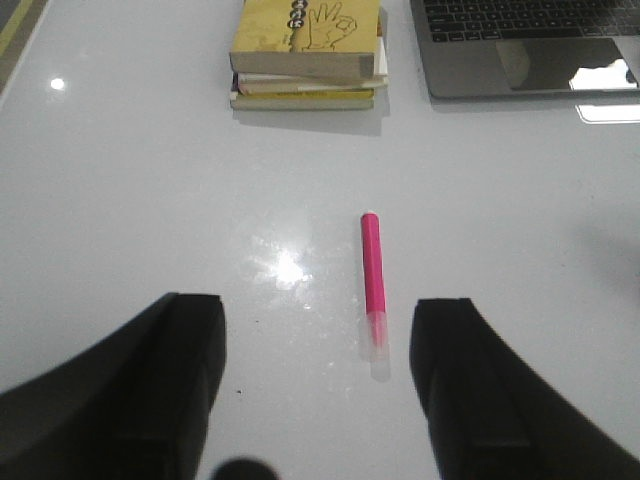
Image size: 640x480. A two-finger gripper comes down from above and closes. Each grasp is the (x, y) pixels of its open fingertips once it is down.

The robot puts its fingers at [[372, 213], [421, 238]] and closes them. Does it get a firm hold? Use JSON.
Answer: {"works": false, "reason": "slips"}

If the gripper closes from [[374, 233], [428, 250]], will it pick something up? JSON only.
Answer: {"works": false, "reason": "finger_hits_object"}

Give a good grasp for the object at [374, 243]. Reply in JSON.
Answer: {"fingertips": [[350, 266], [394, 266]]}

